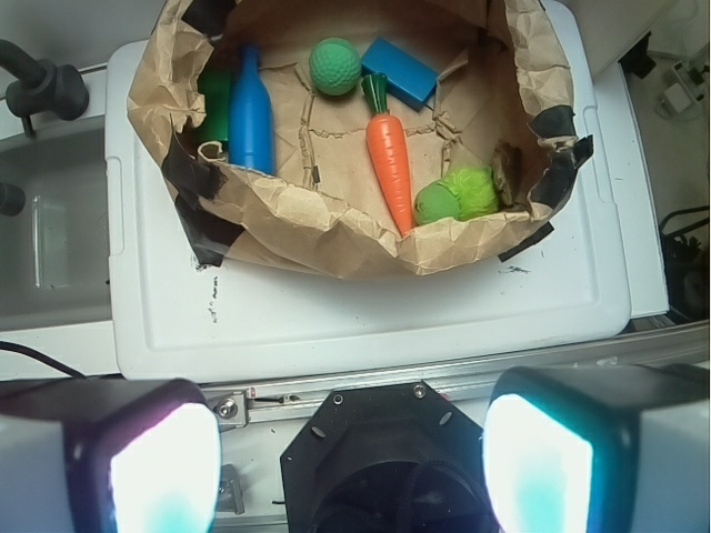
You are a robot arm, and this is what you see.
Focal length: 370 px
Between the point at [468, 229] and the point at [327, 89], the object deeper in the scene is the point at [327, 89].
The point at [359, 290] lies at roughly 289mm from the camera.
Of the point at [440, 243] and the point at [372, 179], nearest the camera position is the point at [440, 243].
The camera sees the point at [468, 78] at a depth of 282mm.
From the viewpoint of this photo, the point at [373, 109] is 286mm away.
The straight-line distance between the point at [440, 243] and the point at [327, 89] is 169mm.
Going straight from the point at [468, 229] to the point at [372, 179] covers 117mm.
